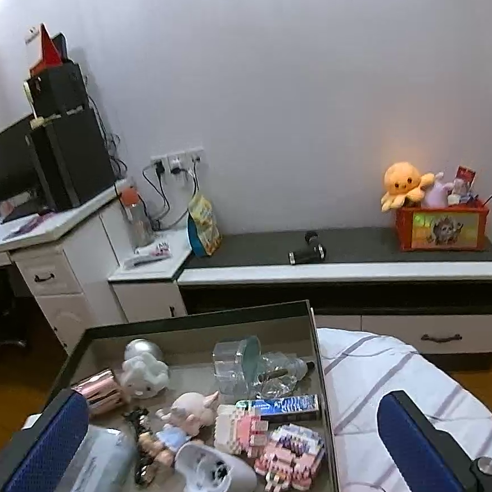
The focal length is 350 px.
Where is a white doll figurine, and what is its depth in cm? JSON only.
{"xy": [192, 411], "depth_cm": 29.8}
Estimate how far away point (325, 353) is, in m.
0.376
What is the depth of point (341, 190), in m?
1.248
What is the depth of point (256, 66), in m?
1.061
